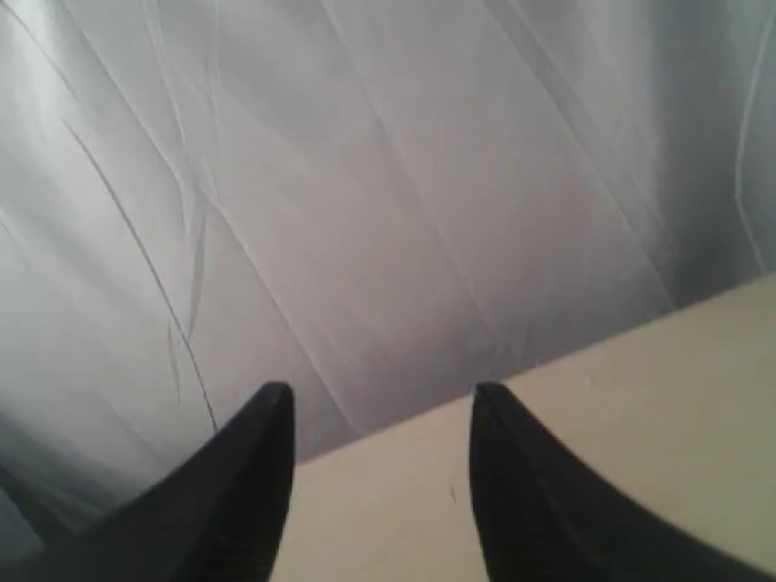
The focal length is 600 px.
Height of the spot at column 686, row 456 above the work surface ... 0 cm
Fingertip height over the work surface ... 25 cm
